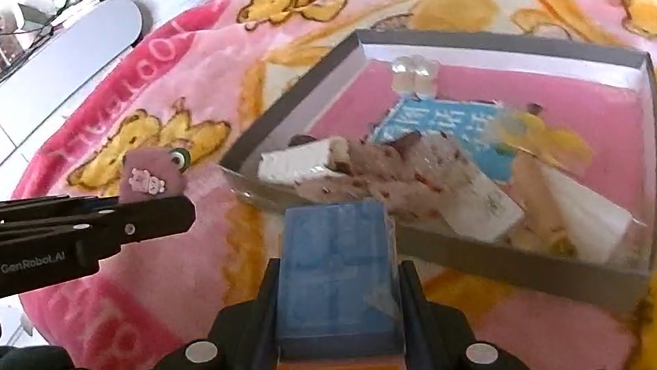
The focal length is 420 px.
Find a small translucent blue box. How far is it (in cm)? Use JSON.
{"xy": [338, 307], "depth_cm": 9.6}
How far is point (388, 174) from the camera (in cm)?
26.4
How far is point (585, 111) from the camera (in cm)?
30.3
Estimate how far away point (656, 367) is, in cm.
15.1
